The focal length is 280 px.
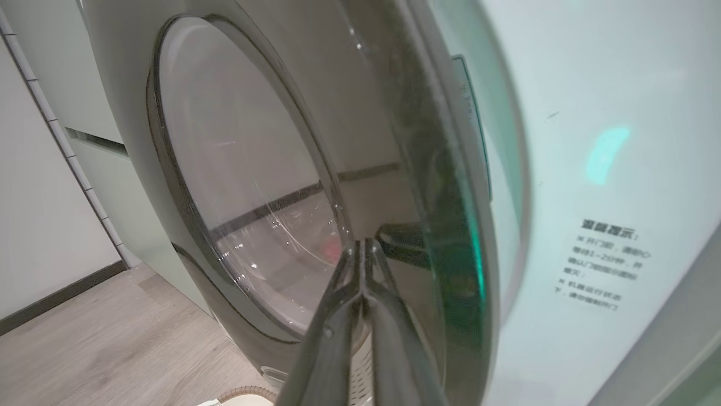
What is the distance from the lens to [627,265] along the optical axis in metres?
0.121

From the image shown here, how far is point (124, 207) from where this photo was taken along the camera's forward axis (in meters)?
0.685

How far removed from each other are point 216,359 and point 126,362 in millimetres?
234

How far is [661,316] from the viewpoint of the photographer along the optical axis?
0.401 ft

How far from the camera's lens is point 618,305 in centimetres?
13.1

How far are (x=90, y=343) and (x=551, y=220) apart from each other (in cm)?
108.4

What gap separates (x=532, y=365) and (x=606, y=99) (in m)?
0.163

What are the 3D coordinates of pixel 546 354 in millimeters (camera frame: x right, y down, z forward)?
(115, 92, 165)

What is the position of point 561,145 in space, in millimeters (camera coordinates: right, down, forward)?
(87, -25, 116)

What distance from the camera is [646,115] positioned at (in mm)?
97

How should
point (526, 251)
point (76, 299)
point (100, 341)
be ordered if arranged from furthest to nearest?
point (76, 299) > point (100, 341) > point (526, 251)

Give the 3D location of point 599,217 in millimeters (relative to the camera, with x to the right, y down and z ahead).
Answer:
(107, 6, 120)

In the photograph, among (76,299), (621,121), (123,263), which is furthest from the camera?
(123,263)

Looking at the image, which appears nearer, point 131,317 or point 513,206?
point 513,206

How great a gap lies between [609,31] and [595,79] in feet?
0.055

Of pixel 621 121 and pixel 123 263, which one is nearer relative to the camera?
pixel 621 121

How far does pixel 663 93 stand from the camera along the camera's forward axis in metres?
0.092

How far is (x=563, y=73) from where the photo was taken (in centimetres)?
10.6

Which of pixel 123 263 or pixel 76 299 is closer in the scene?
pixel 76 299

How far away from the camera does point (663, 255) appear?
0.367 ft

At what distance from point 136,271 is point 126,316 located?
235 millimetres

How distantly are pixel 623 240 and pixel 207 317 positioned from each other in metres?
0.925

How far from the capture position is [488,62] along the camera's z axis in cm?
11.9
